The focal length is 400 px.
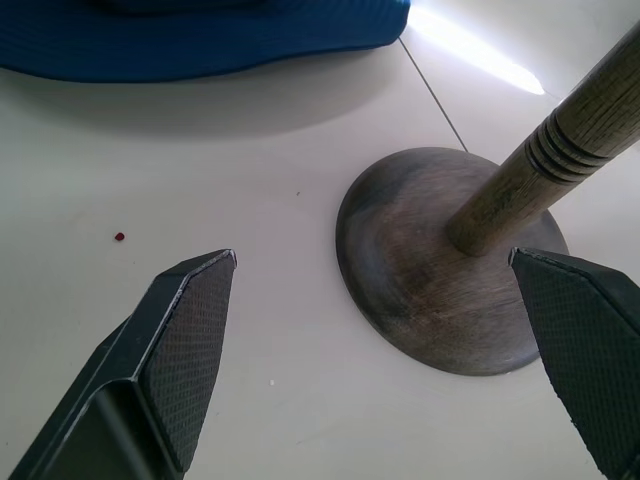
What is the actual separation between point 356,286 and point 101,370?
13.1 centimetres

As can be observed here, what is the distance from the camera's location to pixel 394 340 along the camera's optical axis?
0.170 m

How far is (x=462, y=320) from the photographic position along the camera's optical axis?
6.94 inches

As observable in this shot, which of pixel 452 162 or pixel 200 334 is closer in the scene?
pixel 200 334

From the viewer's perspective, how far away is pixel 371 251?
0.611 ft

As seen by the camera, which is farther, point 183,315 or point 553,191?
point 553,191

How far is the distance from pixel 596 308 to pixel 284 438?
11.5 centimetres

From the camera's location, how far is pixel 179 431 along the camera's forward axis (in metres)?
0.067

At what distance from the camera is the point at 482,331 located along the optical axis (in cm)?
17.5

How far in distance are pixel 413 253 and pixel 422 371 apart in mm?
53

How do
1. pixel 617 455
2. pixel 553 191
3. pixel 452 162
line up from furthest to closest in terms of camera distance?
pixel 452 162, pixel 553 191, pixel 617 455

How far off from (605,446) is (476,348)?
10.6 cm

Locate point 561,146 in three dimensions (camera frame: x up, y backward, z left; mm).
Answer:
(32, -132, -84)

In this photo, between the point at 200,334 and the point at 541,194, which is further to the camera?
the point at 541,194

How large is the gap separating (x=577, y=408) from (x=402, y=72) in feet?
0.762

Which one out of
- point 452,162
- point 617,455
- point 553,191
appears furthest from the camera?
point 452,162

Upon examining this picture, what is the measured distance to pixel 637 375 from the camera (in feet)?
0.201

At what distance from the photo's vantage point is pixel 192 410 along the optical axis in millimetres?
72

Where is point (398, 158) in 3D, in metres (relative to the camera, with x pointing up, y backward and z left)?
(0.045, -0.220, -0.047)

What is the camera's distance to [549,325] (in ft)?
0.280

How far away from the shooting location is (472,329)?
0.175m

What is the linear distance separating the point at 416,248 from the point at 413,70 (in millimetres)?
139

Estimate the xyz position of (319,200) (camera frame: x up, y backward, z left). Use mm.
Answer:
(20, -198, -2)
